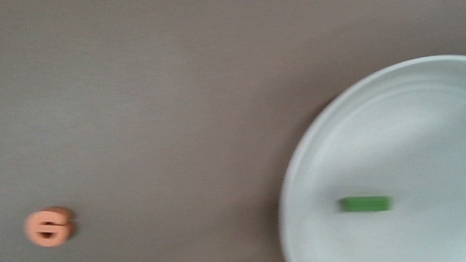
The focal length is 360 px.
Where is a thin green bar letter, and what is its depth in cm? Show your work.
Pixel: (366, 203)
Opposite edges: (338, 204), (392, 204)
Apparent size = 392 - 338 = 54 px
True size: about 3.7 cm
Depth = focal length * true size / apparent size = 360 * 3.7 / 54 = 24.7 cm
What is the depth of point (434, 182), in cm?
24.4
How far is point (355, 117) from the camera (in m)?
0.228
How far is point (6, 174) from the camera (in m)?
0.235
